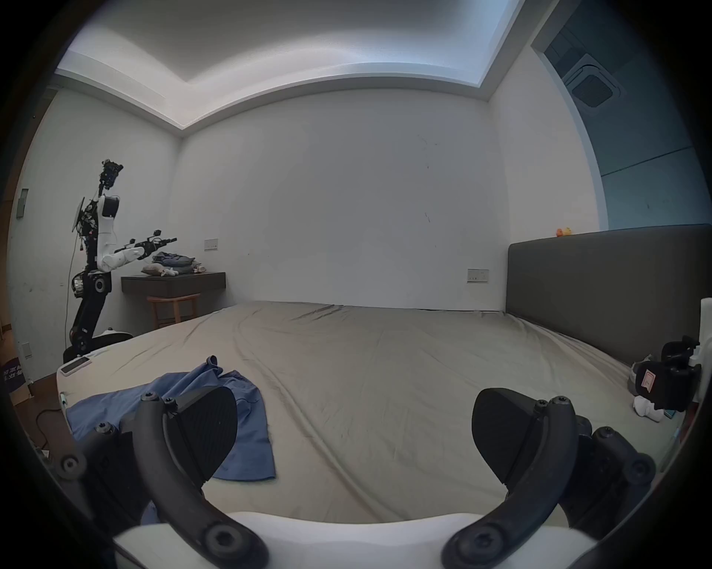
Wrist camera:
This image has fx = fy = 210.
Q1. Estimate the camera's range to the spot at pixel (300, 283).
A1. 5.0 ft

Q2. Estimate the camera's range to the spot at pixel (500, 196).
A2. 4.2 ft

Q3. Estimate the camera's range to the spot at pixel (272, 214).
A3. 4.9 ft

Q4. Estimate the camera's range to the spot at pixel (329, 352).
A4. 2.3 ft

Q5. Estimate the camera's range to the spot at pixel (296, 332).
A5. 3.0 ft

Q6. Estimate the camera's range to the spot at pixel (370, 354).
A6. 2.3 ft

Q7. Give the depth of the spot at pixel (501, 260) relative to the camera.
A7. 4.3 ft

